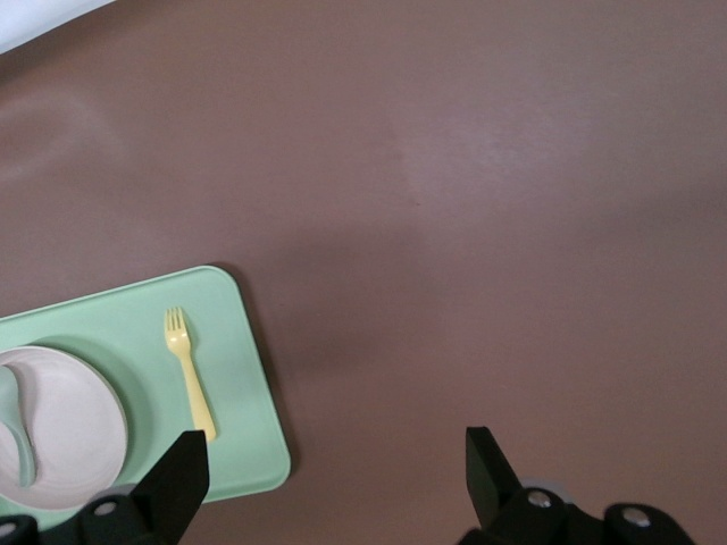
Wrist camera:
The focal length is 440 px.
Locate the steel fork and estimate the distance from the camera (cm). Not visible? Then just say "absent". absent
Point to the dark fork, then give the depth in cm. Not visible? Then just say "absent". absent
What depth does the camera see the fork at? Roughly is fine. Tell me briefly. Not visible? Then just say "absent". Approximately 49 cm.
